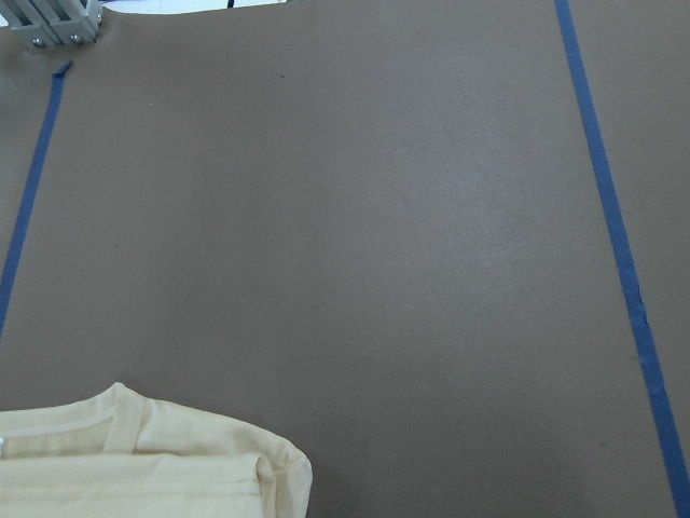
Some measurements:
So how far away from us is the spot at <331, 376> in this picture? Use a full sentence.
Seen from the camera, the spot at <331, 376> lies at a depth of 291 millimeters.
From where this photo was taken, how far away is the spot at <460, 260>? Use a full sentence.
The depth at the spot at <460, 260> is 310 millimeters.
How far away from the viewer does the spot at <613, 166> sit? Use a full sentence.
The spot at <613, 166> sits 324 millimeters from the camera.
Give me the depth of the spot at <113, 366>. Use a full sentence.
The depth of the spot at <113, 366> is 307 millimeters.
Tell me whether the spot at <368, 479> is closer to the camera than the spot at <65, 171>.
Yes.
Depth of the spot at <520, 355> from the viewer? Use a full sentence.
The estimated depth of the spot at <520, 355> from the camera is 284 millimeters.
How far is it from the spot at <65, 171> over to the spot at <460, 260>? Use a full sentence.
The 3D distance between the spot at <65, 171> and the spot at <460, 260> comes to 293 millimeters.
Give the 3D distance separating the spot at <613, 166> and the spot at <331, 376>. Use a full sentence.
The straight-line distance between the spot at <613, 166> and the spot at <331, 376> is 226 millimeters.
